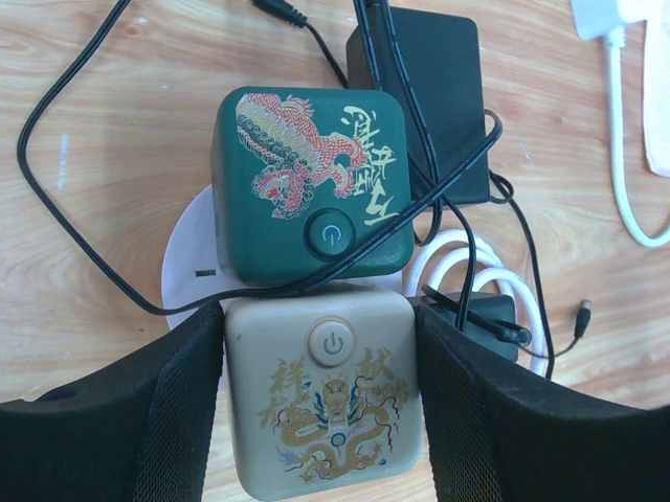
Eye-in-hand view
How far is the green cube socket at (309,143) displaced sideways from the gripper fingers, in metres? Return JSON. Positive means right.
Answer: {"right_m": -0.004}
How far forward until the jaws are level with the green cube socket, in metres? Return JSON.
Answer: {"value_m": 0.024}
